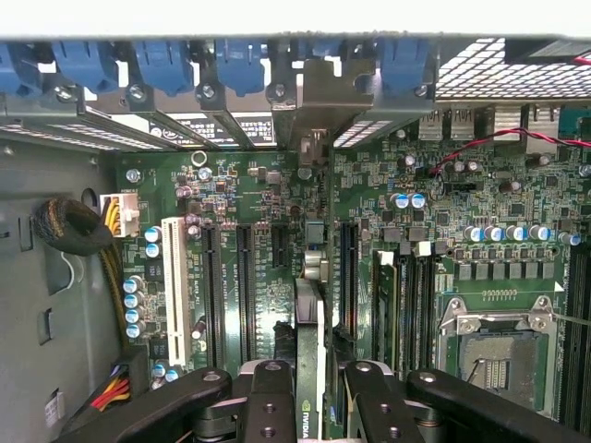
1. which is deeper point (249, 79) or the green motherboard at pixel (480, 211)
The green motherboard at pixel (480, 211).
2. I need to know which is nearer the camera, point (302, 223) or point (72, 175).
Point (72, 175).
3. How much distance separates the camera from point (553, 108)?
18.4 centimetres.
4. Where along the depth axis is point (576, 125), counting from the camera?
21.1 centimetres.
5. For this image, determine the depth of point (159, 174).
21.2 centimetres.
